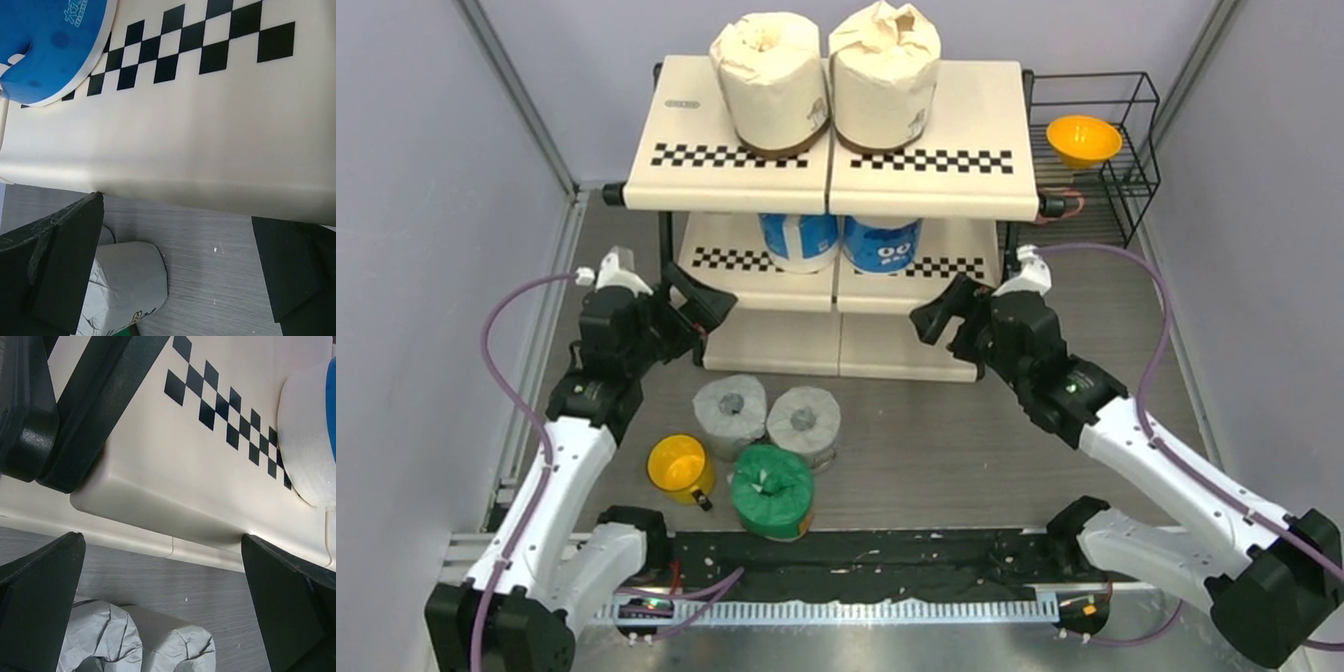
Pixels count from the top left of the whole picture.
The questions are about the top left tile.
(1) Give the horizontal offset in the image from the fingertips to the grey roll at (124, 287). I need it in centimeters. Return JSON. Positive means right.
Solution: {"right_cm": -5.9}
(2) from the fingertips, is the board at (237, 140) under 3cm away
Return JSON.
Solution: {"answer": false}
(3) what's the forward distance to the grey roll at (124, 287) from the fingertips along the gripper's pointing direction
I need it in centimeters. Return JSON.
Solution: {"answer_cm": 0.9}
